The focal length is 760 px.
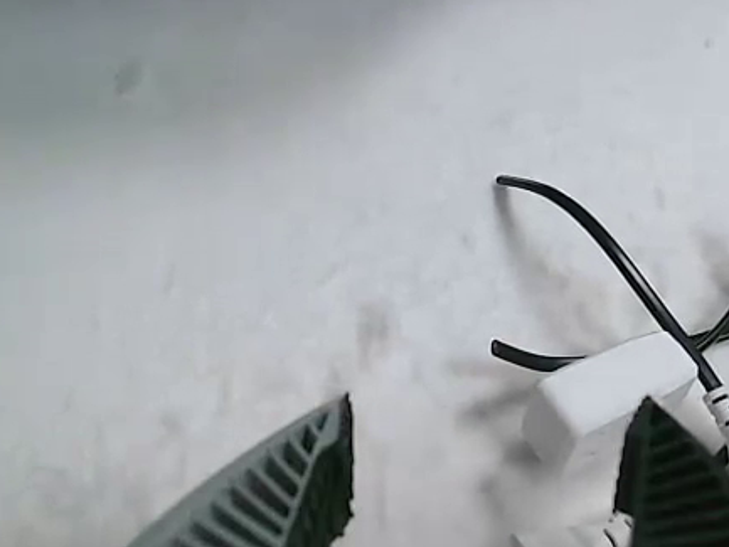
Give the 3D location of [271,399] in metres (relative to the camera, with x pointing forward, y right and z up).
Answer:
(0.234, -0.028, -0.038)

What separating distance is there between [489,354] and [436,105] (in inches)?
4.15

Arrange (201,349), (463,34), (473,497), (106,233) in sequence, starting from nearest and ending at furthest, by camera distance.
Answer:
1. (473,497)
2. (201,349)
3. (106,233)
4. (463,34)

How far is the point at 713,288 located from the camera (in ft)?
0.783

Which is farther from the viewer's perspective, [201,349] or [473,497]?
[201,349]

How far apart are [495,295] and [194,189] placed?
0.382 ft

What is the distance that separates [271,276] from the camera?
0.257m

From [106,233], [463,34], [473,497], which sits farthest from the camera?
[463,34]

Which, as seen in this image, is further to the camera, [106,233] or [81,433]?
[106,233]

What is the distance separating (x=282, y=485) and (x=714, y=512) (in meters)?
0.058

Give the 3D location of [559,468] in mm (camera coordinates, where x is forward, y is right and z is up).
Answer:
(204, 52, -52)

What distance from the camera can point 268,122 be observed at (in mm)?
294

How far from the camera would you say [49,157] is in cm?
29.7

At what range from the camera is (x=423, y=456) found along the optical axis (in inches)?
8.63

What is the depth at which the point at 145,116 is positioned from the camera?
0.992 feet

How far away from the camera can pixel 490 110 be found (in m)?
0.285

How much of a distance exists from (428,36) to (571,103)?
0.217 feet

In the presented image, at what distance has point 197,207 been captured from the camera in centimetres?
27.6

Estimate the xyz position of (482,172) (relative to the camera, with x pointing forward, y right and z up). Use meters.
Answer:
(0.271, 0.042, 0.036)

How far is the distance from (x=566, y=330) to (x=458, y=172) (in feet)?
0.233

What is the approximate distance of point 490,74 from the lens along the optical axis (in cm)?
29.5

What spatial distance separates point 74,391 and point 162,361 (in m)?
0.028

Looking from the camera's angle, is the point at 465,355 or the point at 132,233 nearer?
the point at 465,355
